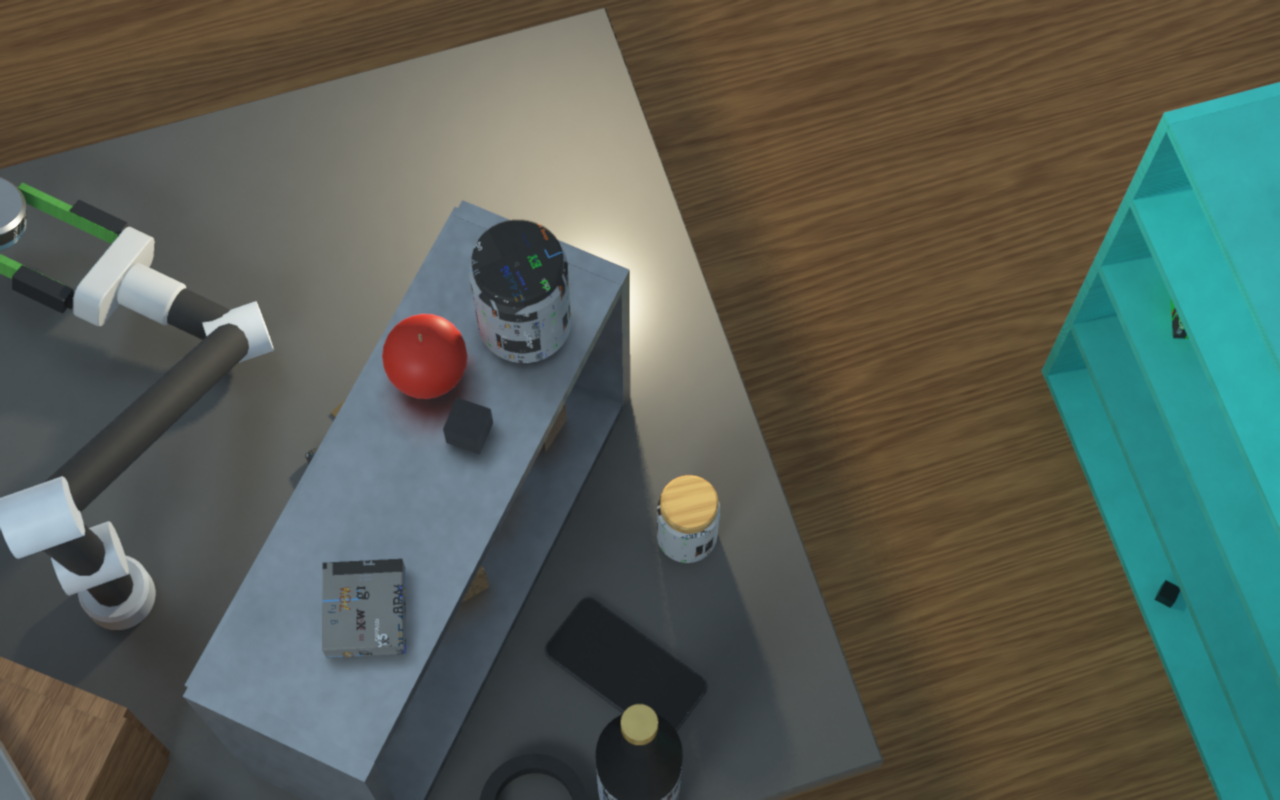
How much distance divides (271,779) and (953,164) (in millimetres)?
1665

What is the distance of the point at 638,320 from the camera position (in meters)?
2.07

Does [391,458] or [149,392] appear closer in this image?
[391,458]

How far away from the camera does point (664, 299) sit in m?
2.08

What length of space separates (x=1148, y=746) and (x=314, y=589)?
4.900 feet

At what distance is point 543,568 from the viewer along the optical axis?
1.96m

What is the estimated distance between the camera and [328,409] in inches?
79.78

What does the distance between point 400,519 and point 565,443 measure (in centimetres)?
35.4

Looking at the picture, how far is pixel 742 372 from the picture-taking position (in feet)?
9.65

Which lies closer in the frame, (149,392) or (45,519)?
(45,519)

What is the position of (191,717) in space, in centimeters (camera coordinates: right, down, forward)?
(-43.6, 30.9, 190.0)

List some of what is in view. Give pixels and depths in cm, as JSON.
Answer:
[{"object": "phone", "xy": [623, 664], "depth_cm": 191.3}, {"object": "bottle", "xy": [639, 757], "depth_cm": 164.2}]

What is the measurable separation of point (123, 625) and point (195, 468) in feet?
0.59

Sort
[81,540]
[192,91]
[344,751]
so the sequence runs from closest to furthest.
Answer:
[344,751], [81,540], [192,91]

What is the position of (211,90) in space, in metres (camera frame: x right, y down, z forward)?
(-0.687, -0.496, 3.132)

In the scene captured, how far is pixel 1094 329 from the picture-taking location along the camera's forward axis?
2753 mm

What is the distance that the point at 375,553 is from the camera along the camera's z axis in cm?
165.7

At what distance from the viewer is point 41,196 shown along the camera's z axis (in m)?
2.03
